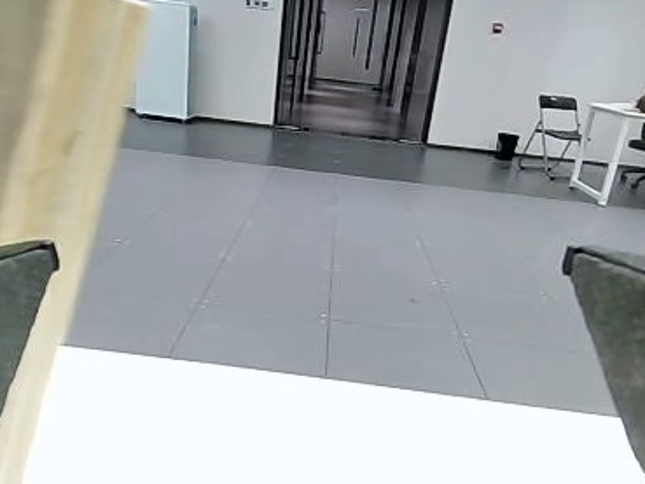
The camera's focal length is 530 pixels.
Give me the depth of point 324,341. Give it in inches. Roughly is fine. Answer in a sentence.

The distance between the lens and point 324,341 is 65 inches.

Quick one: depth of point 408,414 in inches? Roughly is fine. Answer in a sentence.

From the viewpoint of this photo, point 408,414 is 15 inches away.

Camera distance of point 359,341 in inches? Roughly is fine. Answer in a sentence.

The camera sees point 359,341 at a depth of 66 inches.

What's the distance to point 65,110 from the camera position in inches? Roughly is fine. Answer in a sentence.

From the lens, point 65,110 is about 6 inches away.

What's the z-distance of point 63,70 from the camera in inches? Roughly is fine. Answer in a sentence.

Seen from the camera, point 63,70 lies at a depth of 6 inches.

Distance of point 18,240 from camera < 9.1 inches?

yes

what depth is point 117,42 at
Give it in inches. Roughly is fine. Answer in a sentence.

Point 117,42 has a depth from the camera of 6 inches.

